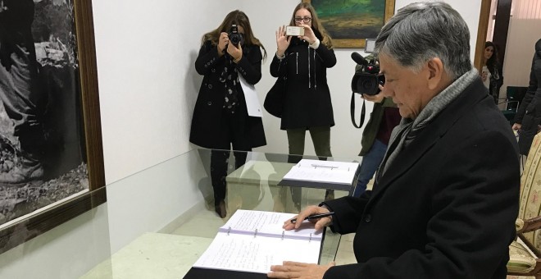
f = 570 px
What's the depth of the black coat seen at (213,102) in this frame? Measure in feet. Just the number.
13.9
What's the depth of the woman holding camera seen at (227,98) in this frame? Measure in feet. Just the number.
13.6
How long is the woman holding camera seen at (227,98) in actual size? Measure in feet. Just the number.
4.9
